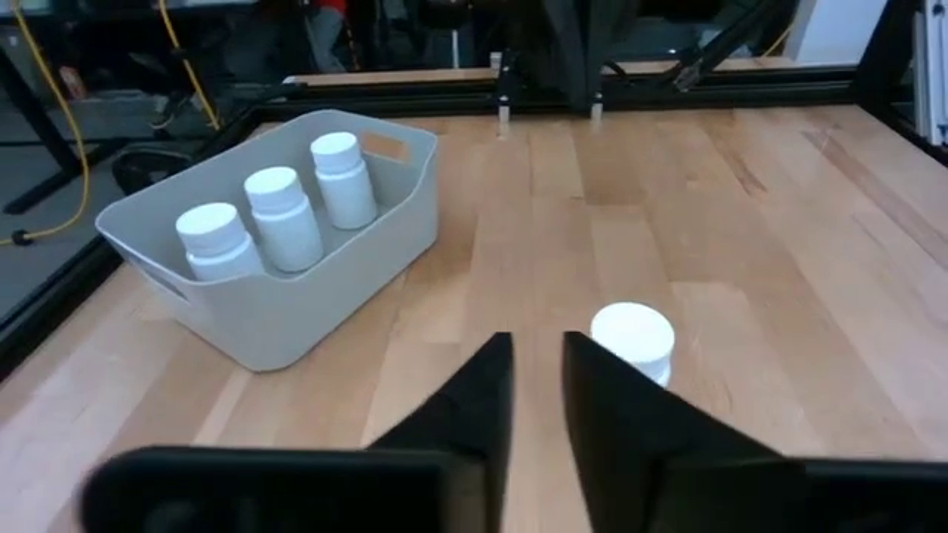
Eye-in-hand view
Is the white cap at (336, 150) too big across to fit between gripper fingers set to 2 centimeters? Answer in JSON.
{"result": true}
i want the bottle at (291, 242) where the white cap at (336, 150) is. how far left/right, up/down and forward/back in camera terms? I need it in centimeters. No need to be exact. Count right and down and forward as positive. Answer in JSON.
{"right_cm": 3, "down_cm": -7, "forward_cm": 1}
